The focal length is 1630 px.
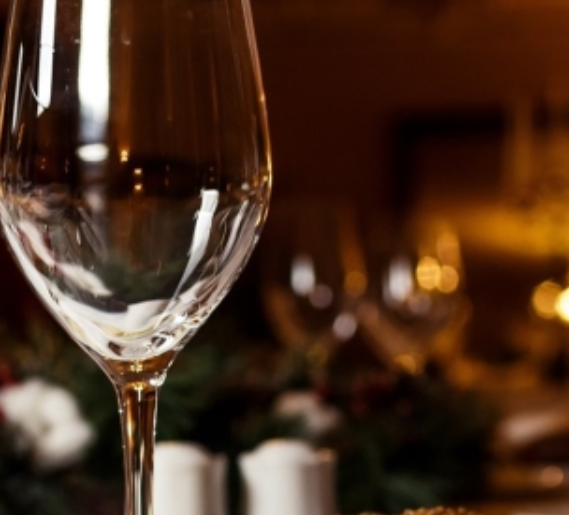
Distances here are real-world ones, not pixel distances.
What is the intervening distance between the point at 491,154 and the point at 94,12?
394 inches

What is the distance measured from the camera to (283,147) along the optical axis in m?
10.7

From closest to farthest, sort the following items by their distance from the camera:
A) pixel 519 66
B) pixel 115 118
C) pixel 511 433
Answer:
1. pixel 115 118
2. pixel 511 433
3. pixel 519 66

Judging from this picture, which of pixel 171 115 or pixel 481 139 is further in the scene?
pixel 481 139

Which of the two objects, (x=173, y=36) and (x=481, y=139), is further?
(x=481, y=139)

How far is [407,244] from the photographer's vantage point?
81.5 inches

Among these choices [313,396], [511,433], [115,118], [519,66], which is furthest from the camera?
[519,66]

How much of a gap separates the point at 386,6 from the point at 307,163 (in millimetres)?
1134

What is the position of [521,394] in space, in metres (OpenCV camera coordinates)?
(0.47, 0.27, 3.22)

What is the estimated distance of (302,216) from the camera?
6.91 ft

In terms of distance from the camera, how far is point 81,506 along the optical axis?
141 cm

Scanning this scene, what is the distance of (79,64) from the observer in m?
0.67

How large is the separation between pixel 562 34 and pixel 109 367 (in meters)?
9.99

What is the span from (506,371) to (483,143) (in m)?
6.17

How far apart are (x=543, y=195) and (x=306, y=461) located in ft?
27.5

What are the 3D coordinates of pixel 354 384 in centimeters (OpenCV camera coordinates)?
(7, 13, 161)

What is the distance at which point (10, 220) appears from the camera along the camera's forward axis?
0.67 meters

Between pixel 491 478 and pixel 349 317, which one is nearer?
pixel 491 478

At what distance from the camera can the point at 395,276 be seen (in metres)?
2.05

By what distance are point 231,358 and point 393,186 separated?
9094mm

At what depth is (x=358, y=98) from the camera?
35.2 feet

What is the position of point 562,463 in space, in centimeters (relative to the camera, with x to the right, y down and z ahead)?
(31, 23, 184)

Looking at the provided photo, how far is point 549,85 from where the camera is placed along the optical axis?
10.4 m
